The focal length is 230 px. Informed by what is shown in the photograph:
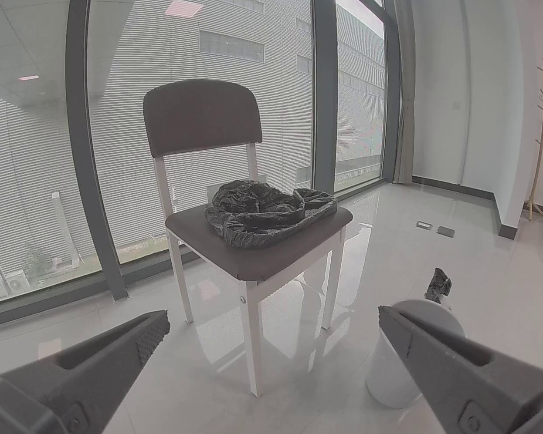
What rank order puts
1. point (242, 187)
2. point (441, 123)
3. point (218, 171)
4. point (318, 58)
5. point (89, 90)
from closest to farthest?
point (242, 187)
point (89, 90)
point (218, 171)
point (318, 58)
point (441, 123)

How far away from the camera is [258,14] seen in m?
1.036

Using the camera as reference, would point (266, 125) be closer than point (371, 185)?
Yes

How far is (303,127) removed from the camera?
5.097ft

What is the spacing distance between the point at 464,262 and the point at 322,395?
43.66 inches

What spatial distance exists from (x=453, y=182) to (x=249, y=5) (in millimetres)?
2891

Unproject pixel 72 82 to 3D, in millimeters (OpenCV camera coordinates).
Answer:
(-655, -436, 505)

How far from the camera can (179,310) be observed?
0.816m

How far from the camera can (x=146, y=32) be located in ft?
2.353

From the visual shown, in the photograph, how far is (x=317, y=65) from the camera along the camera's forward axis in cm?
139.9

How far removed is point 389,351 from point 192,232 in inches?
19.96

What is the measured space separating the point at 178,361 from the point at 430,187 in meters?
3.096

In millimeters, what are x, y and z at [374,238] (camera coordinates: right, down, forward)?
(653, 140, 1362)

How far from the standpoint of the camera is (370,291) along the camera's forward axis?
0.918 meters

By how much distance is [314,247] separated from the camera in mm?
470

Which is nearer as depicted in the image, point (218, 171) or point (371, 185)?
point (218, 171)

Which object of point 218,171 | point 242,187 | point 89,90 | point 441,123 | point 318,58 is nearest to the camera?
point 242,187

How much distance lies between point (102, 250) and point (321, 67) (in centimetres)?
169.6

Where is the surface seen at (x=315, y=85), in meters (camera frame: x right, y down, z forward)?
(0.326, -0.955, 1.473)

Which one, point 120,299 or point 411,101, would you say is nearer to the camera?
point 120,299

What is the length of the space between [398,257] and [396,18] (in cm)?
276.9

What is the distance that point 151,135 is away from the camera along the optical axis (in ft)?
1.656

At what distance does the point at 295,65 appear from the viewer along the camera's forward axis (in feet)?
4.389
